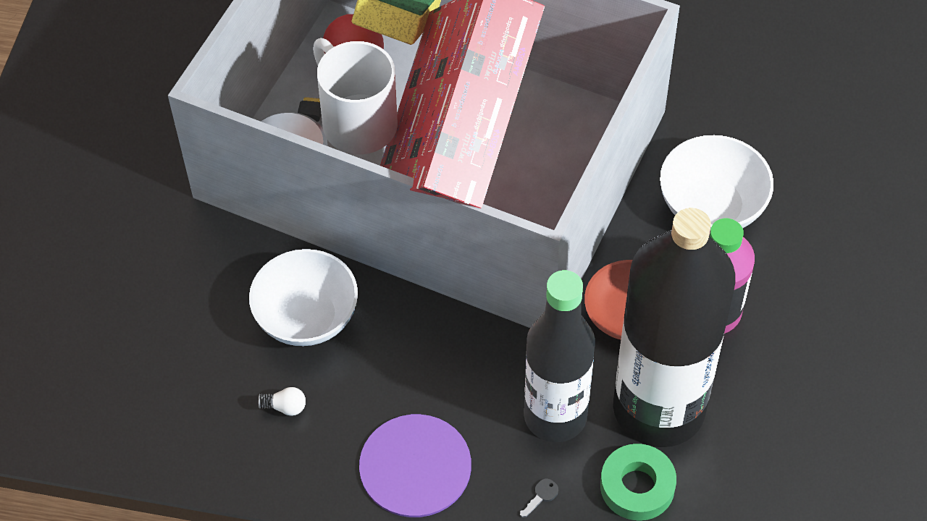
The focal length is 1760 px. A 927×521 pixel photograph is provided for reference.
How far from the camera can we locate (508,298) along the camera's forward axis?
168.6 centimetres

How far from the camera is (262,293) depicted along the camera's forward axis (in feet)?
5.62

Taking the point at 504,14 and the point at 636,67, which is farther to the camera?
the point at 636,67

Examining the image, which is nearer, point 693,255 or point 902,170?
point 693,255

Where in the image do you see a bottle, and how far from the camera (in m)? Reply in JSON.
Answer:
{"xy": [559, 363], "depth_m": 1.525}

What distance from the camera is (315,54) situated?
1.71 meters

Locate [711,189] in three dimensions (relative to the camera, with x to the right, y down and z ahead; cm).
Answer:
(25.3, -7.2, 179.4)

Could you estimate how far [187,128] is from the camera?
169.1cm

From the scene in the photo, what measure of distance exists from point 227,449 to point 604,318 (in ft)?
1.26

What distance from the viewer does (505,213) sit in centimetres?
158.1

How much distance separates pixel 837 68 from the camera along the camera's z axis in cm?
188.2

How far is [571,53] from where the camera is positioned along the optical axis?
1.83 m

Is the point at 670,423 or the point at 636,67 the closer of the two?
the point at 670,423

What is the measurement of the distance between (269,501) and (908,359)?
623mm

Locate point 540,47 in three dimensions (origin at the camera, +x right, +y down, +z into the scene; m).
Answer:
(0.081, -0.223, 1.842)

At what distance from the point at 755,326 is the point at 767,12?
0.40 meters

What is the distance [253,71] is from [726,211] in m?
0.50

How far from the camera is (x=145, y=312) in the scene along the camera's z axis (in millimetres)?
1728
